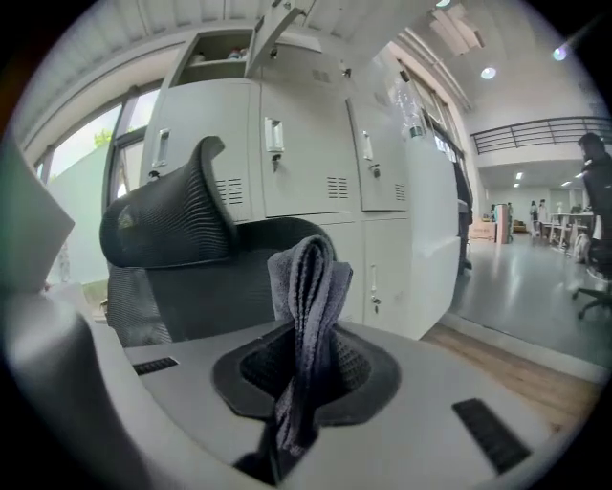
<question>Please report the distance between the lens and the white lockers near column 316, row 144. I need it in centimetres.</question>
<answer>Close to 37 centimetres.</answer>
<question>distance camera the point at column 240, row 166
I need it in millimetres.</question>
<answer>Approximately 306 millimetres.</answer>
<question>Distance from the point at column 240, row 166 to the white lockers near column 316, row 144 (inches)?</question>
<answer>~9 inches</answer>
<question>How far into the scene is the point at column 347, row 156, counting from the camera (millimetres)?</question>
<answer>It's roughly 415 millimetres from the lens.</answer>
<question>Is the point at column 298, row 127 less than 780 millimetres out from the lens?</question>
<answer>yep</answer>
